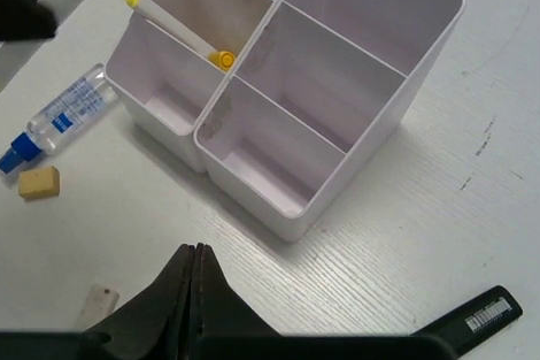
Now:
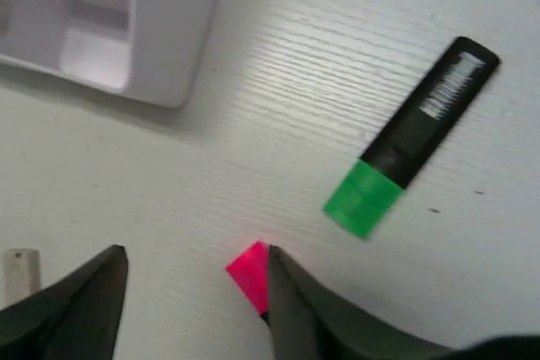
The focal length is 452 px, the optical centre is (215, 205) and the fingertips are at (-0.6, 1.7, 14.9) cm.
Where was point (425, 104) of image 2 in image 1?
[469, 319]
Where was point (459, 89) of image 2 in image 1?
[492, 318]
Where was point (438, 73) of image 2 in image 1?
[481, 302]
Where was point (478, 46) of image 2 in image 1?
[510, 297]
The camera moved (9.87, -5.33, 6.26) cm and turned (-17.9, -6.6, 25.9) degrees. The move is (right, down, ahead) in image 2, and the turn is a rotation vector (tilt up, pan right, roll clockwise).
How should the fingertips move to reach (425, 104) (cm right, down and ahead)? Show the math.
In image 1: (469, 319)
Lens distortion: small
Without the rotation = (469, 319) rotated by (17.9, 6.6, -25.9) degrees = (539, 38)
Disparity in x = 539 - 425 = 114 px
Pixels from centre = 539 - 215 = 324 px
Depth = (focal length × move right - pixels from centre × move ahead) / disparity = (452 × 9.87 - 324 × 6.26) / 114 = (4461.24 - 2028.24) / 114 = 2433 / 114 = 21.3 cm
Right of the camera = (x - centre x) × depth / focal length = (425 - 215) × 21.3 / 452 = 9.9 cm
Down from the camera = (y - centre y) × depth / focal length = (104 - 205) × 21.3 / 452 = -4.8 cm
Offset = (right, down, depth) - fingertips = (9.9, -4.8, 21.3) - (-0.6, 1.7, 14.9) = (10.5, -6.5, 6.4) cm
Between the fingers? no
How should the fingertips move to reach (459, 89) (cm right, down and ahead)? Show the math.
In image 1: (492, 318)
Lens distortion: small
Without the rotation = (492, 318) rotated by (17.9, 6.6, -25.9) degrees = (565, 25)
Disparity in x = 565 - 459 = 106 px
Pixels from centre = 565 - 215 = 350 px
Depth = (focal length × move right - pixels from centre × move ahead) / disparity = (452 × 9.87 - 350 × 6.26) / 106 = (4461.24 - 2191) / 106 = 2270.24 / 106 = 21.4 cm
Right of the camera ≈ 11.7 cm
Down from the camera ≈ -5.6 cm
Offset = (right, down, depth) - fingertips = (11.7, -5.6, 21.4) - (-0.6, 1.7, 14.9) = (12.3, -7.3, 6.5) cm
Between the fingers? no
